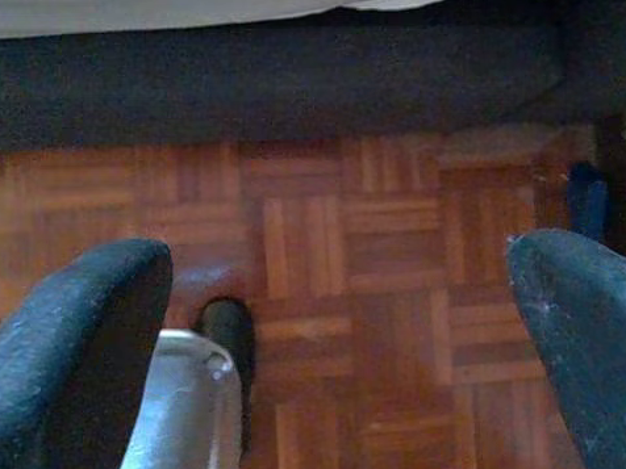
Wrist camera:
What's the camera's distance to pixel (205, 86)? Report lengths in m. Tell me briefly.
Answer:
Estimated at 0.424 m.
Tell me how far into the scene pixel (526, 312) sits, measured from the camera. Report lengths in m. Tell me briefly.
Answer:
Looks like 0.097 m.
How far would I have to move to get from pixel (262, 155) to pixel (621, 382) in a straight line? Report lengths in m. Tell me briefly.
Answer:
Roughly 0.621 m.
How far is pixel (610, 129) from me, looking through this camera? Report lengths in m. Tell me briefly.
Answer:
Estimated at 0.646 m.
What's the distance to pixel (621, 382) from the camera position? Report lengths in m. Tell me briefly.
Answer:
Roughly 0.068 m.
